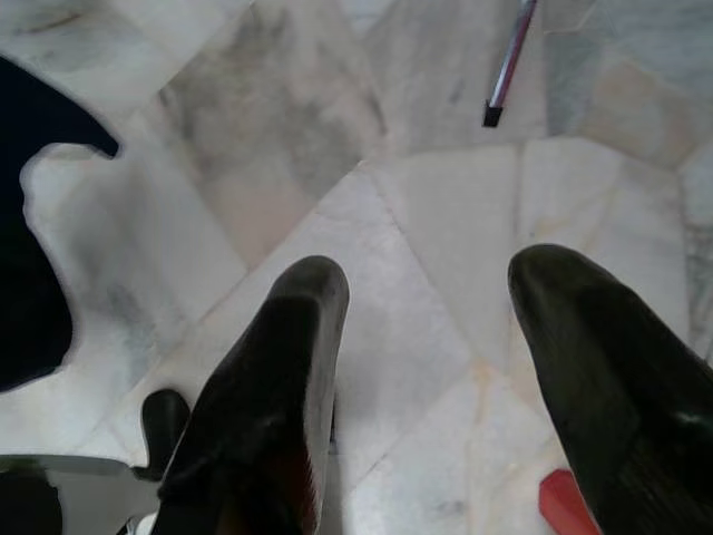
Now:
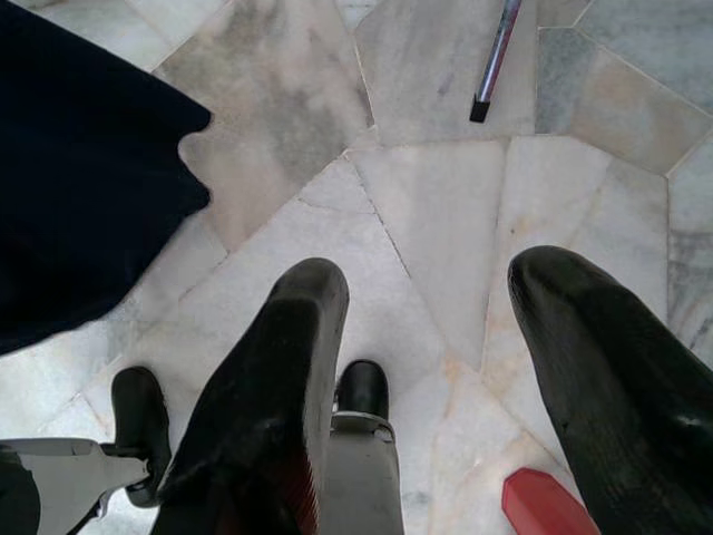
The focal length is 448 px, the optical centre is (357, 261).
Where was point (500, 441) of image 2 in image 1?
[532, 444]
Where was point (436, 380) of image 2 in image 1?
[465, 387]
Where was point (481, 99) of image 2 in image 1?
[493, 105]
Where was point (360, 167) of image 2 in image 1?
[377, 177]
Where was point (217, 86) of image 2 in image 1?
[228, 102]
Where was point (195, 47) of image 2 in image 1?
[202, 64]
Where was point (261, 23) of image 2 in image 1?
[268, 38]
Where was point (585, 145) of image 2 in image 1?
[597, 145]
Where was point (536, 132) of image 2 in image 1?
[549, 134]
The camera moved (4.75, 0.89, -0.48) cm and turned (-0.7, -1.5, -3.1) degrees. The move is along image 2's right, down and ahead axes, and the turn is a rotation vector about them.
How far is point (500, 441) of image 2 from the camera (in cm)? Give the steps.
In image 1: (532, 444)
Lens distortion: small
Without the rotation = (532, 444) rotated by (0.7, 1.5, 3.1) degrees = (535, 449)
Disparity in x = 535 - 500 = 35 px
Pixels from centre = 535 - 357 = 178 px
Depth = (focal length * move right - pixels from centre * move ahead) / disparity = (448 * 4.75 - 178 * (-0.48)) / 35 = (2128 - (-85.44)) / 35 = 2213.44 / 35 = 63.2 cm
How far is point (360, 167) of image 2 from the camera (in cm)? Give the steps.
In image 1: (377, 177)
Lens distortion: small
Without the rotation = (377, 177) rotated by (0.7, 1.5, 3.1) degrees = (394, 173)
Disparity in x = 394 - 360 = 34 px
Pixels from centre = 394 - 357 = 37 px
Depth = (focal length * move right - pixels from centre * move ahead) / disparity = (448 * 4.75 - 37 * (-0.48)) / 34 = (2128 - (-17.76)) / 34 = 2145.76 / 34 = 63.1 cm
